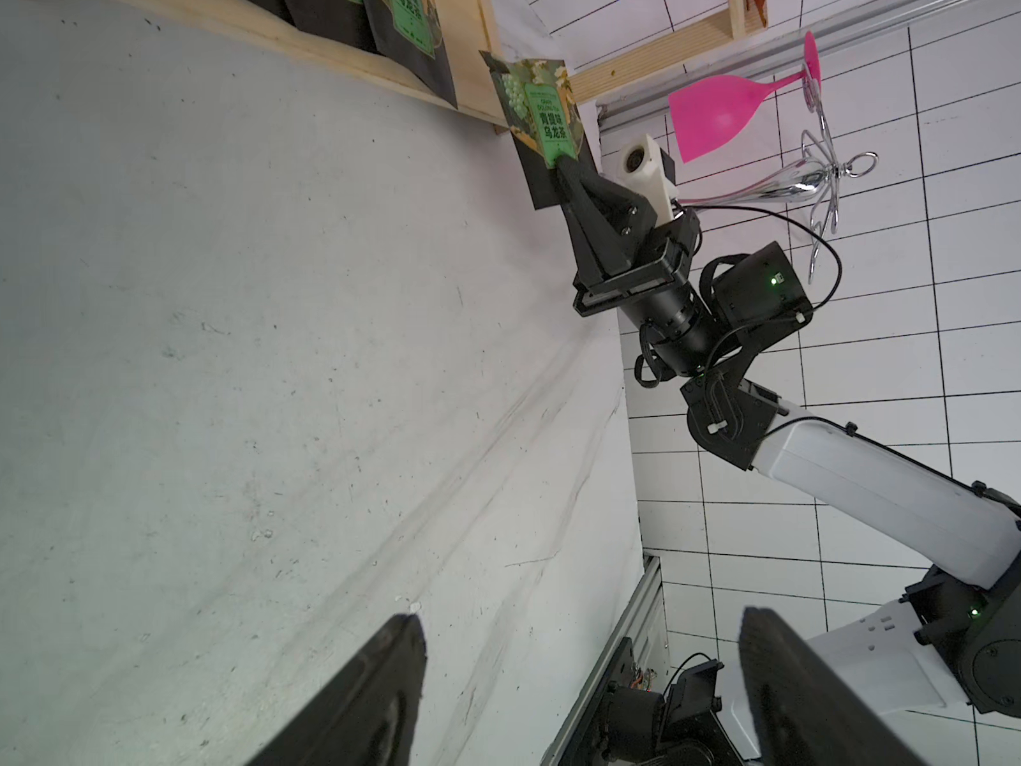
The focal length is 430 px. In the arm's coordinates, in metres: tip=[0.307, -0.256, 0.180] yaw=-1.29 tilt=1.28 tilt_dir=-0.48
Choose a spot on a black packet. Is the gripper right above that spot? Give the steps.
Black packet: pixel (406, 30)
Spot straight below the gripper: (167, 590)
Error right in the image ~ 0.037 m
Error up in the image ~ 0.290 m
Image right, in the arm's axes = (cos(yaw), sin(yaw)) = (cos(-1.29), sin(-1.29)) = (0.277, -0.961)
Image up, in the arm's axes = (-sin(yaw), cos(yaw)) = (0.961, 0.277)
Move = error right * image right + error up * image up = 0.037 * (0.277, -0.961) + 0.290 * (0.961, 0.277) = (0.289, 0.045) m
Target = tip + move = (0.307, -0.256) + (0.289, 0.045) = (0.596, -0.211) m
Length of the move = sqrt(0.289**2 + 0.045**2) = 0.292 m
Lined up (within 0.02 m)? 0.292 >= 0.02, so no
